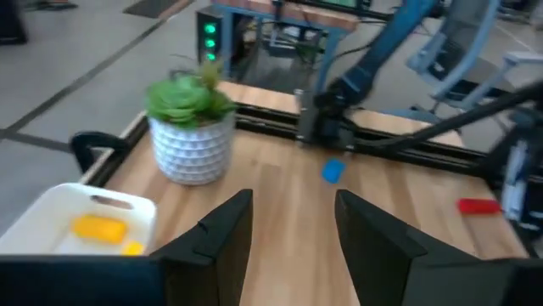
Give the lateral move that would center the gripper on the white bin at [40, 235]. Measure in m. Tell me briefly.
From here, 0.302 m left.

For the hand to aim right at the white bin, up or down according to its camera? Tell me briefly.
In the picture, down.

